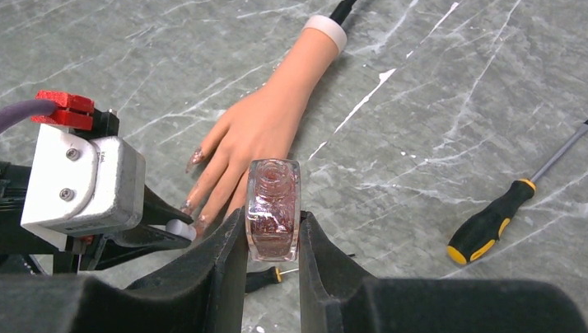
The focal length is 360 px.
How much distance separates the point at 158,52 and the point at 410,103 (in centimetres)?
31.2

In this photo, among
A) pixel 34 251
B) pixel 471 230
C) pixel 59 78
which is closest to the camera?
pixel 34 251

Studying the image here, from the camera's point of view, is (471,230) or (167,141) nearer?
(471,230)

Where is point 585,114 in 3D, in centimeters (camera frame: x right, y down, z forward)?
(29.4, -5.3, 36.2)

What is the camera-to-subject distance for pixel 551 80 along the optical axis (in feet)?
1.24

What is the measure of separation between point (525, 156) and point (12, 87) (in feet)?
2.03

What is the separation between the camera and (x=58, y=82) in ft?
1.49

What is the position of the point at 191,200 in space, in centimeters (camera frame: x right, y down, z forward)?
(-10.4, 3.5, 36.1)

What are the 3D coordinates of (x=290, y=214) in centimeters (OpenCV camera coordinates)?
(-0.1, 1.7, 12.9)

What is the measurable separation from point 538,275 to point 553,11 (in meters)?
0.29

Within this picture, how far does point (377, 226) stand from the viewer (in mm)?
357

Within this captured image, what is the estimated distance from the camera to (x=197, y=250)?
0.322ft

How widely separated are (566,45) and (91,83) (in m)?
0.55

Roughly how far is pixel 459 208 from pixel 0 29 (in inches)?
25.08

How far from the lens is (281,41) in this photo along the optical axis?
430 millimetres

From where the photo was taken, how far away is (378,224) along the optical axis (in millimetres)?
357

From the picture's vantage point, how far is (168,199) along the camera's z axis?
0.39 metres

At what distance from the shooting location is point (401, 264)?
1.129 feet

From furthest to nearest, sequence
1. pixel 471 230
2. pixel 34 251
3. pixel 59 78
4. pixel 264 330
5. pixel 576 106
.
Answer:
1. pixel 59 78
2. pixel 576 106
3. pixel 264 330
4. pixel 471 230
5. pixel 34 251

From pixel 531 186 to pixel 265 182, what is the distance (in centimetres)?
30.3

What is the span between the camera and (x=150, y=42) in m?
0.45

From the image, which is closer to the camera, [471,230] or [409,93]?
[471,230]
